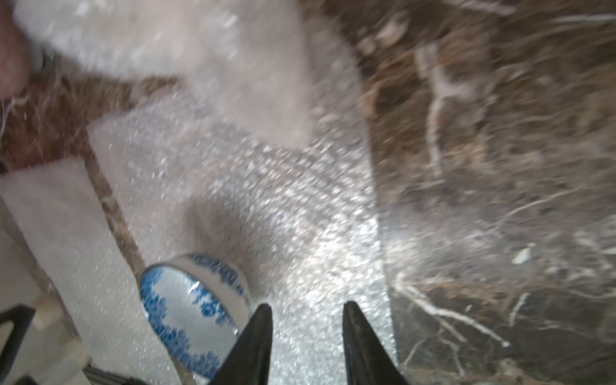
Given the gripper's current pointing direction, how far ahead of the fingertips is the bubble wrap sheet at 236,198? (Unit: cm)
Estimated 11.2 cm.

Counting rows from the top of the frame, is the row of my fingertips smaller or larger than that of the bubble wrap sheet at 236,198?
The row number is larger for the fingertips.

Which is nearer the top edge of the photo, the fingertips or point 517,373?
The fingertips are closer to the top edge than point 517,373.

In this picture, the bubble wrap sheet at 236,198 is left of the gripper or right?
Left, as far as I can tell.

